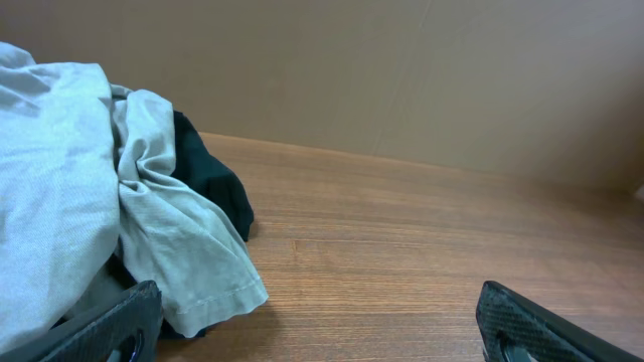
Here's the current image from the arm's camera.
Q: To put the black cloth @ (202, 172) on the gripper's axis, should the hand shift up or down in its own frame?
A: down
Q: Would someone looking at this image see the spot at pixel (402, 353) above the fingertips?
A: no
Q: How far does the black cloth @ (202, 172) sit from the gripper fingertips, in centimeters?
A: 26.3
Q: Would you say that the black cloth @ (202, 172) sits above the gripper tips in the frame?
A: yes
